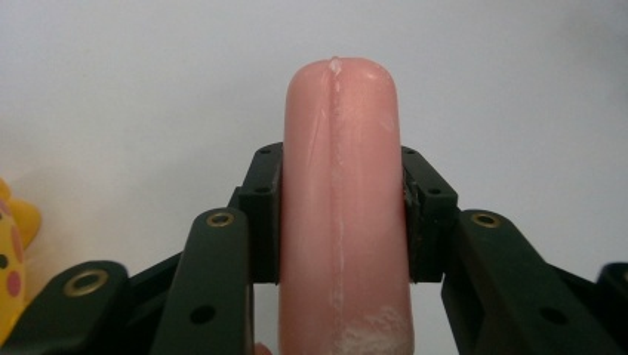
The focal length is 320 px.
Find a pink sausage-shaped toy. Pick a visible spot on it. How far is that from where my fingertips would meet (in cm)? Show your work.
Where the fingertips would meet: pixel (328, 163), depth ~ 10.8 cm
Pink sausage-shaped toy: pixel (345, 314), depth ~ 7.1 cm
Ahead = object depth - fingertip depth = 7.1 - 10.8 = -3.7 cm
Right of the fingertips ~ 0.2 cm
Down from the fingertips ~ 3.5 cm
Straight-line distance = sqrt(ahead**2 + right**2 + down**2) = sqrt((-3.7)**2 + 0.2**2 + 3.5**2) = 5.1 cm
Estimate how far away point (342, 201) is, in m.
0.08
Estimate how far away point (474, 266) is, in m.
0.07
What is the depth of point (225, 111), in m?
0.21
